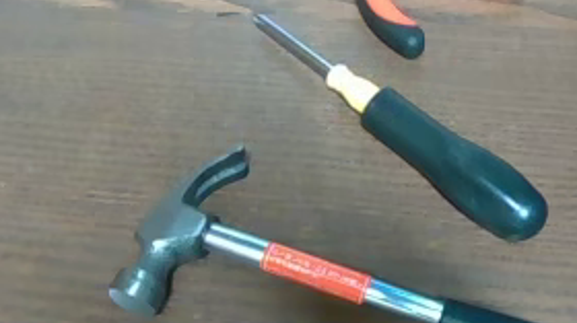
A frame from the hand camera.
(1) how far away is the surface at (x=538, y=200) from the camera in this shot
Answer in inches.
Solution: 8.7 inches
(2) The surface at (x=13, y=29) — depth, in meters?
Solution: 0.296 meters
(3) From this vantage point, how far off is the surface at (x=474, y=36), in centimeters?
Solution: 29.0 centimeters
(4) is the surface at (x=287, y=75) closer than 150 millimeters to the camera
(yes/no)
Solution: No
